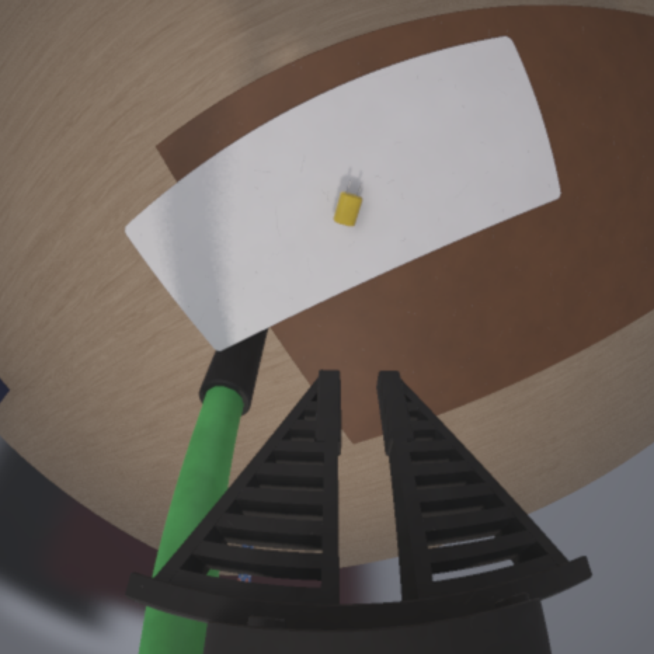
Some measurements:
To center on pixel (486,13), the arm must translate right.
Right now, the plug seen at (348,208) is 27.7 cm from the gripper tips.
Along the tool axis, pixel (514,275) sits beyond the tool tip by 31.1 cm.
